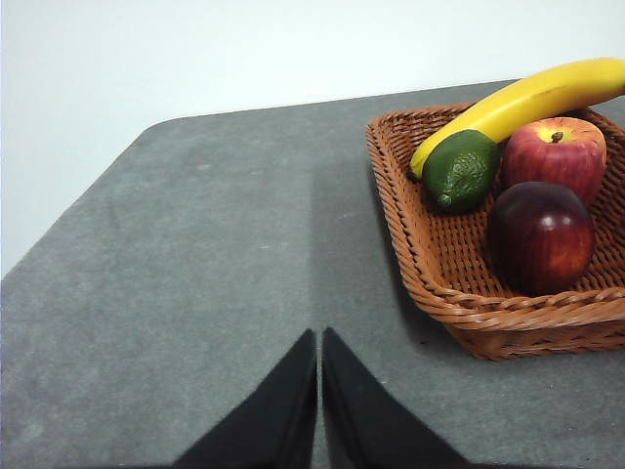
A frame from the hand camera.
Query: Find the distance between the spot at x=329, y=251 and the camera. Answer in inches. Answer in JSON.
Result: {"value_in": 14.2}
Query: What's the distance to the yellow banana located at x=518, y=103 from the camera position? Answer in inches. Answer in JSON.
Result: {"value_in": 15.1}
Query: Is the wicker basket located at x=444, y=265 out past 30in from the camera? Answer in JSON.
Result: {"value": false}
